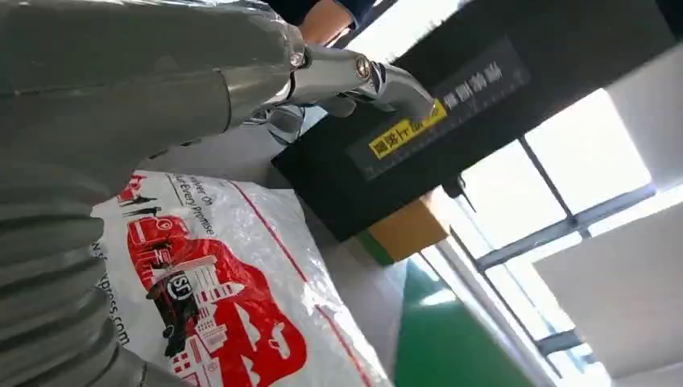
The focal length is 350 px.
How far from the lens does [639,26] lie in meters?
0.303

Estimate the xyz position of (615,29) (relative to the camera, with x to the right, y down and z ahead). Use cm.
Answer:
(24.2, -15.0, 30.8)

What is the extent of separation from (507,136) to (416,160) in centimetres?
10.2

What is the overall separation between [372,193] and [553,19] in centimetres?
26.2

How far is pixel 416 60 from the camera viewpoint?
36.6cm

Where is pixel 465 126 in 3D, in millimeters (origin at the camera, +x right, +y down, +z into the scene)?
(130, -76, 381)

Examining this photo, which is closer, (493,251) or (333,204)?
(333,204)

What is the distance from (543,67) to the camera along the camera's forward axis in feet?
1.101

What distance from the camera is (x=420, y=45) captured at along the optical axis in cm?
35.8

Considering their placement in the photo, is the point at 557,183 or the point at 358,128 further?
the point at 557,183

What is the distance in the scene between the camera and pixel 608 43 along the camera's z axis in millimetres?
314

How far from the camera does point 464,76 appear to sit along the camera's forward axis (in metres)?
0.359

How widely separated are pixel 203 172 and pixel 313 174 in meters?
0.147

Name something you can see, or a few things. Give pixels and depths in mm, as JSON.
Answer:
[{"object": "black upright column", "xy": [450, 122], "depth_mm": 383}]

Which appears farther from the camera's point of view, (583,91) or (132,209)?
(583,91)

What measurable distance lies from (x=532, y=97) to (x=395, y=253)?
15.65 inches

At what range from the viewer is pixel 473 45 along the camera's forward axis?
0.344 meters

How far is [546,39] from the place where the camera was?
32.5cm
